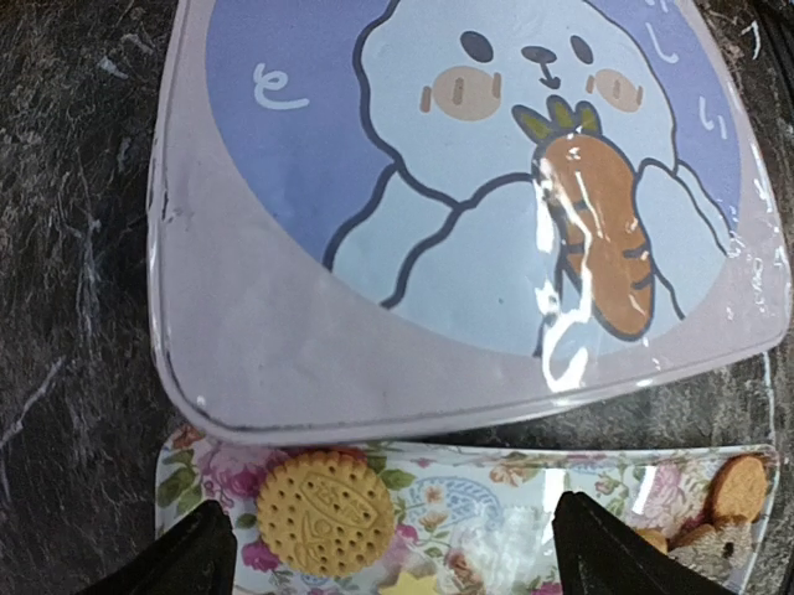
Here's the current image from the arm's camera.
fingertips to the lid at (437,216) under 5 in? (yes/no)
yes
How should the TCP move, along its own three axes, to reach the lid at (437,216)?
right by 0.3 in, up by 2.7 in, forward by 0.7 in
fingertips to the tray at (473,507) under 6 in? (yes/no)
yes
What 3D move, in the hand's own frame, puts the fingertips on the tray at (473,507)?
right by 1.2 in, down by 1.7 in, forward by 1.5 in
